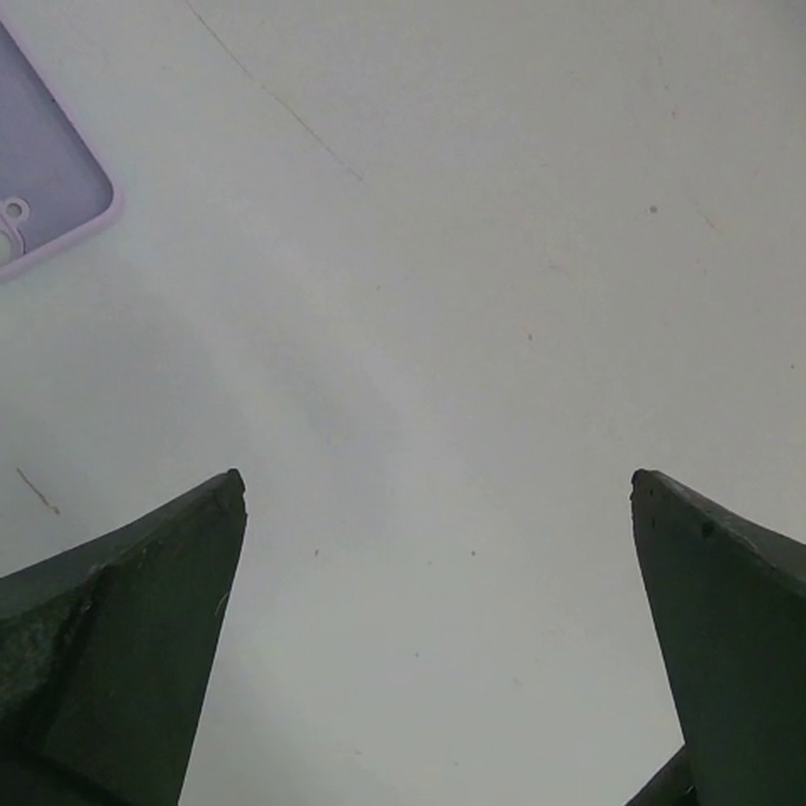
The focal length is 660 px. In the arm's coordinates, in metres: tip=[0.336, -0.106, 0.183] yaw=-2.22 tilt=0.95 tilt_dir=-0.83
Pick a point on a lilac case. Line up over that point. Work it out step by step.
Lilac case: pixel (5, 185)
Where the gripper would land: (356, 463)
Error right in the image ≈ -0.153 m
Error up in the image ≈ 0.122 m
Image right, in the arm's axes = (cos(yaw), sin(yaw)) = (cos(-2.22), sin(-2.22)) = (-0.605, -0.797)
Image up, in the arm's axes = (-sin(yaw), cos(yaw)) = (0.797, -0.605)
Move = error right × image right + error up × image up = -0.153 × (-0.605, -0.797) + 0.122 × (0.797, -0.605) = (0.190, 0.048) m
Goal = tip + move = (0.336, -0.106) + (0.190, 0.048) = (0.526, -0.058) m
Distance to move = √(0.190² + 0.048²) = 0.196 m
Lined up to begin with (within 0.02 m)? 0.196 ≥ 0.02, so no
